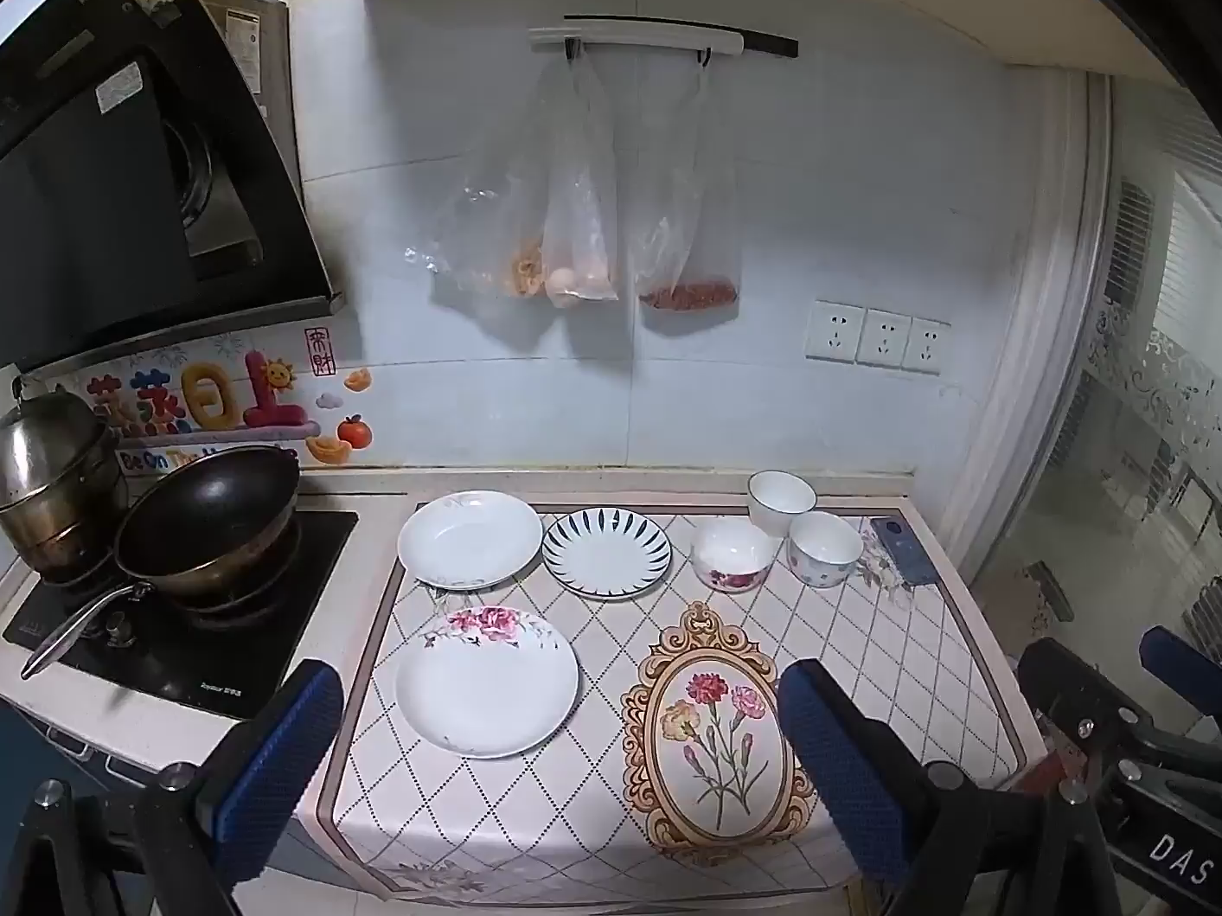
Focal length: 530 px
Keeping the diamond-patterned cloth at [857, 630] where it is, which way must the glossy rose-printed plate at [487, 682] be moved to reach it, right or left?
right
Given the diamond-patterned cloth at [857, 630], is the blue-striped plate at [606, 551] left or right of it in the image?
left
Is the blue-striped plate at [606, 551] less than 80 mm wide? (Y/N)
N
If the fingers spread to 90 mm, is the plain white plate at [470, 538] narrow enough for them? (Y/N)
N
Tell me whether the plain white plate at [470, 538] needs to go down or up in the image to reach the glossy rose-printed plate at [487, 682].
down
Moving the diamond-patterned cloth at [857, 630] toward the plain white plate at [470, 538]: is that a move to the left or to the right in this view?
left
